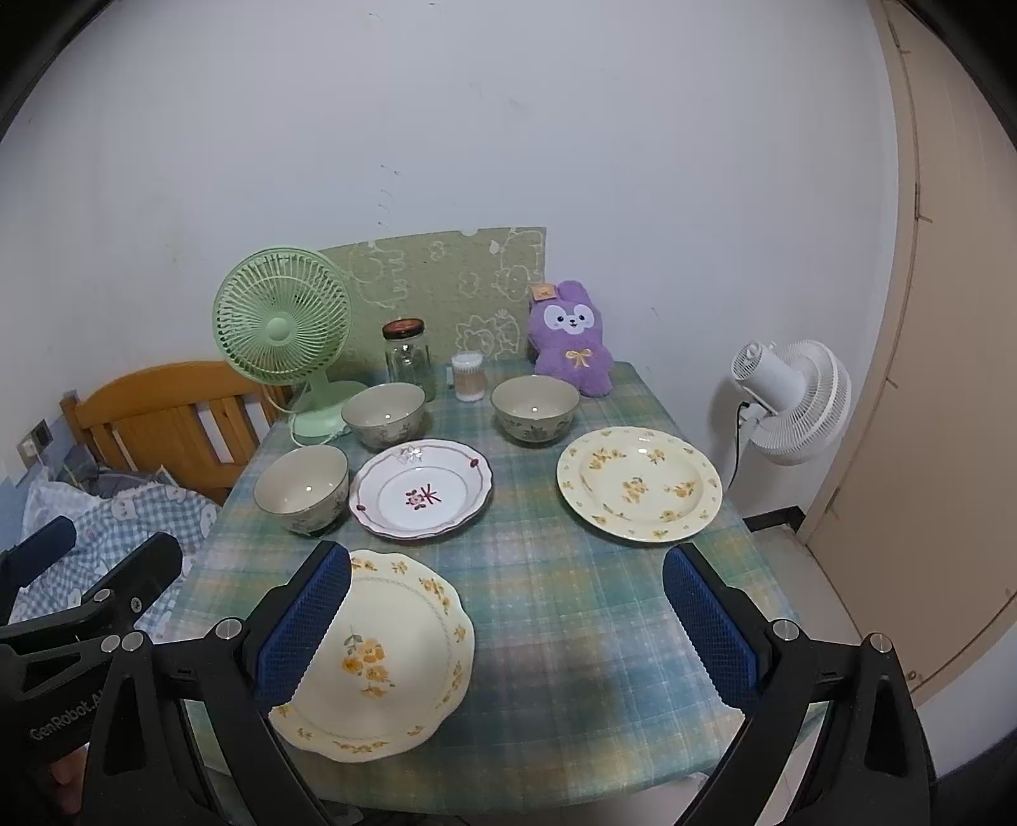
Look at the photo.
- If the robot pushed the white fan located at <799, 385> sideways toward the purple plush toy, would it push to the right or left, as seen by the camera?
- Left
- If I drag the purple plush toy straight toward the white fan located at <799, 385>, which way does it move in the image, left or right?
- Right
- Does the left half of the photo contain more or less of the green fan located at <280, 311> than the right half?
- More
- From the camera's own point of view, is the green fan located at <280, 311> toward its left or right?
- Left
